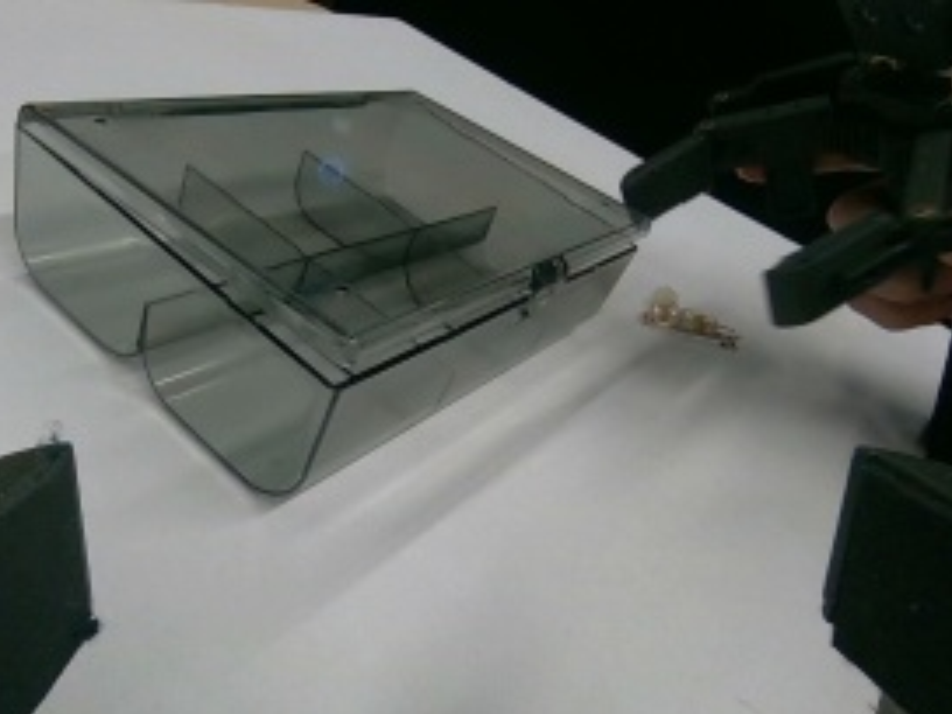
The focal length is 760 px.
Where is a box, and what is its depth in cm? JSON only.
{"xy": [278, 295], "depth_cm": 17.0}
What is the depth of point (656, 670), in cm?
19.5
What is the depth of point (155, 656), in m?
0.154
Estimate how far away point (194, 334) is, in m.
0.186
